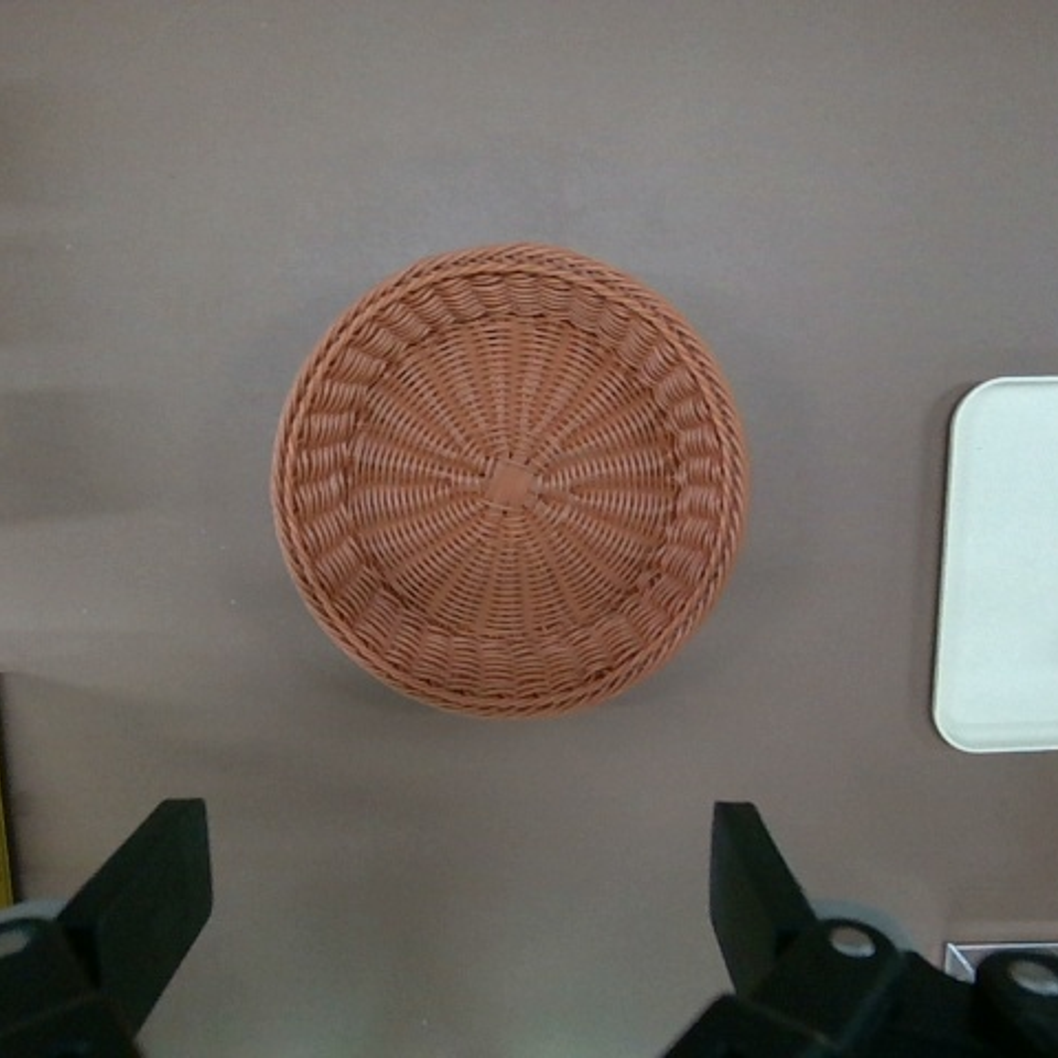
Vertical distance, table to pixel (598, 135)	0 cm.
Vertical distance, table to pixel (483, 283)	4 cm.
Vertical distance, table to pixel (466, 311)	2 cm.
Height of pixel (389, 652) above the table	4 cm.
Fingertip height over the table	43 cm.
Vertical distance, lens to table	58 cm.
